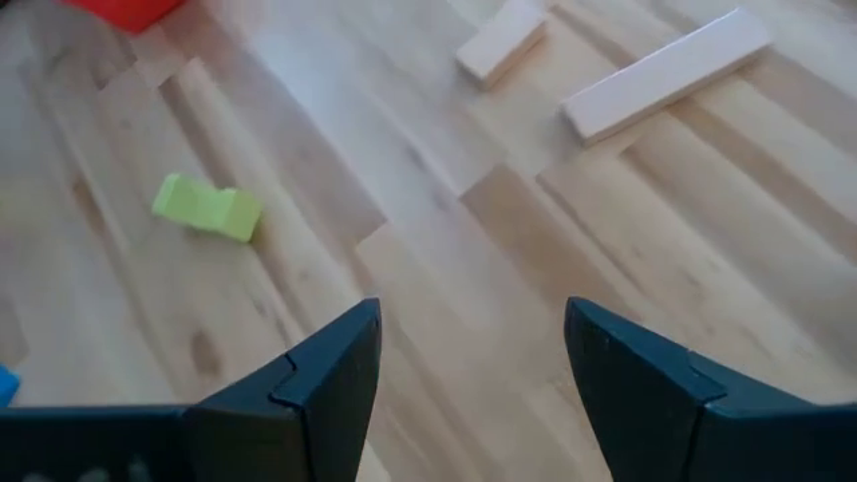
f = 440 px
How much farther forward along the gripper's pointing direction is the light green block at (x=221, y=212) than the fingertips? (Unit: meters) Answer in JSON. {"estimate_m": 0.175}
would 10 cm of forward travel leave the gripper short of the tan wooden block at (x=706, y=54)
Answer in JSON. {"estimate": true}
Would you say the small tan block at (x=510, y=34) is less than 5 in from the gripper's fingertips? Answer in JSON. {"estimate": false}
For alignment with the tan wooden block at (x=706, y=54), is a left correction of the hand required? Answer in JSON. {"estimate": false}
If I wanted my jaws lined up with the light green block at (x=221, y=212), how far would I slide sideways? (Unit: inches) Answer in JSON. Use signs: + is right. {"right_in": -6.0}
